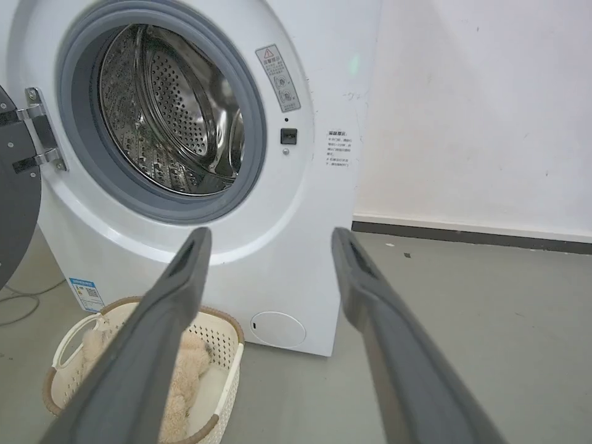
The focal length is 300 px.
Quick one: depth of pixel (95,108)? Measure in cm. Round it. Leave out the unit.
49
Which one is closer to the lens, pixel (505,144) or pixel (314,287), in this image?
pixel (314,287)
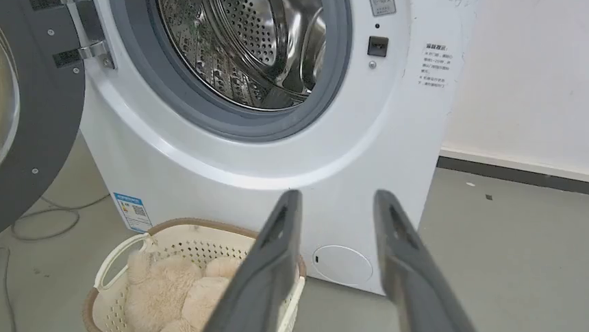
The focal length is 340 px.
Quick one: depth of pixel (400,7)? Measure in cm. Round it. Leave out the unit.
36
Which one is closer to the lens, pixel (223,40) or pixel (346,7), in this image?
pixel (346,7)
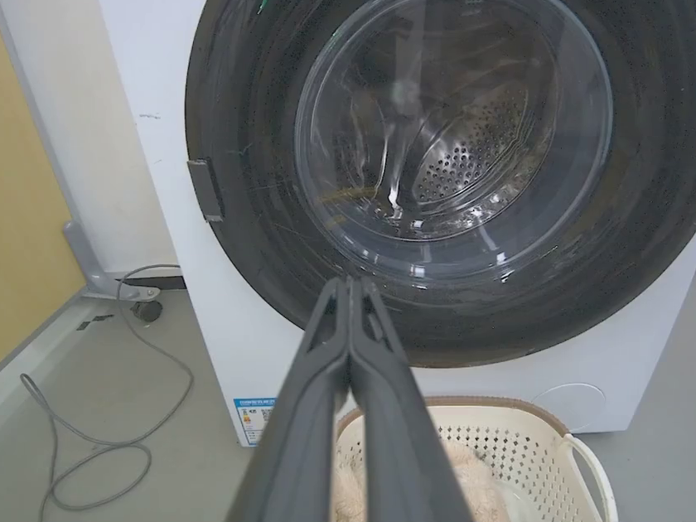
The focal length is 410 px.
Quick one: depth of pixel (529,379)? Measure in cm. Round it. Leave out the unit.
55
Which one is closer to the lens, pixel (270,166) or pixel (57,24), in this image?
pixel (270,166)
